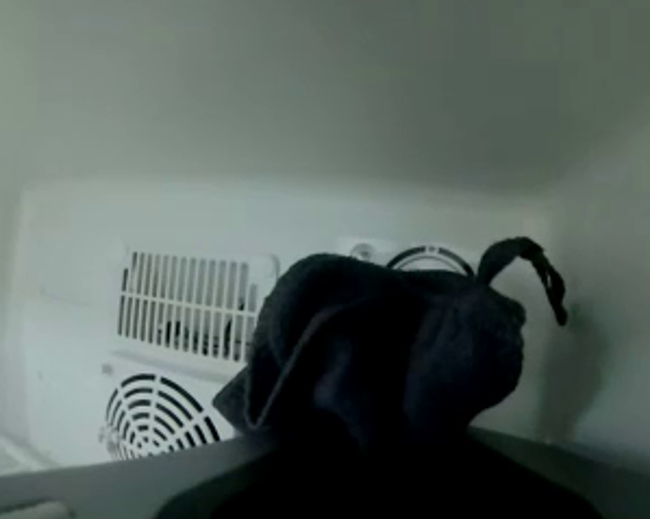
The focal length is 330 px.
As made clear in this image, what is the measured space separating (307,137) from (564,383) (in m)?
0.12

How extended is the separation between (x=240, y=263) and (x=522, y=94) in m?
0.13

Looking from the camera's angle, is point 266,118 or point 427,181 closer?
point 266,118

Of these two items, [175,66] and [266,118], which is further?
[266,118]

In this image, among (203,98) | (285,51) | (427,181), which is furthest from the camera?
(427,181)

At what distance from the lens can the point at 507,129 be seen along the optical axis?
0.08 m

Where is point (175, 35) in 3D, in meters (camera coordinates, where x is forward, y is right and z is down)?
(0.064, -0.035, -0.049)

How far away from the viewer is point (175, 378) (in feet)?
0.50

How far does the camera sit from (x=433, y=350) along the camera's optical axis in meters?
0.08

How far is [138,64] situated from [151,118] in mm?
33

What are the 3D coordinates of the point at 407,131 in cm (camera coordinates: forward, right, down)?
(9.4, 2.4, -3.9)

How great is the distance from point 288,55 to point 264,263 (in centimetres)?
9.4

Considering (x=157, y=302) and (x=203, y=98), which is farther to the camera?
(x=157, y=302)

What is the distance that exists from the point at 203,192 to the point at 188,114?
0.06m

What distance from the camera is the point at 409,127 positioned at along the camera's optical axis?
0.301 ft

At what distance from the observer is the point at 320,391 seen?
0.09m

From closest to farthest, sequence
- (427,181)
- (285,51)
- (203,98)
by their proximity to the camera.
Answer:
1. (285,51)
2. (203,98)
3. (427,181)

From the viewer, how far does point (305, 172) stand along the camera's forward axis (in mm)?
137

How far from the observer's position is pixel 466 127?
0.09 m

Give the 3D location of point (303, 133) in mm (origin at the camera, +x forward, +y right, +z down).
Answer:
(106, -8, -42)

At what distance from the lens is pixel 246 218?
15.2 cm

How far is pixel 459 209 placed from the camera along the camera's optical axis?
0.403ft

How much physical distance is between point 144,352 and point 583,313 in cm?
19.4
